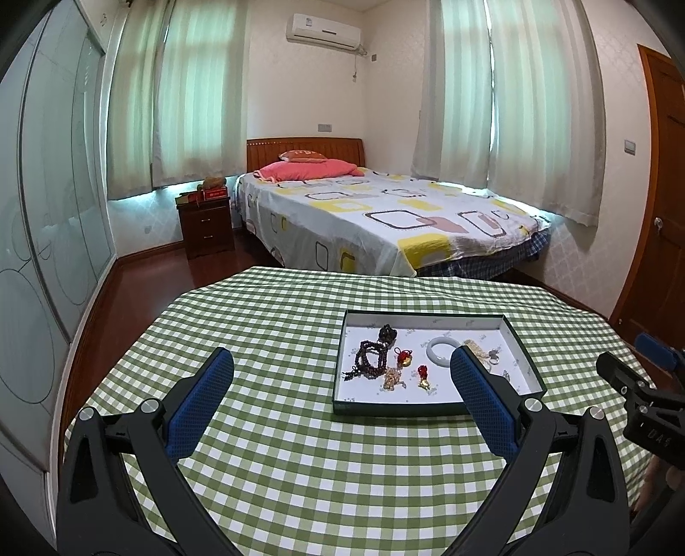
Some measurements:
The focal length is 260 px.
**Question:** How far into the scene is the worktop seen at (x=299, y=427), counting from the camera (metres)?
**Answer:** Looks like 0.31 m.

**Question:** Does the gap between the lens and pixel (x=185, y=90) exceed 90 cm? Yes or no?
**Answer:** yes

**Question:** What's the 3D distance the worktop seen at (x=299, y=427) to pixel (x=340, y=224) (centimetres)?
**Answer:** Best guess: 73 cm.

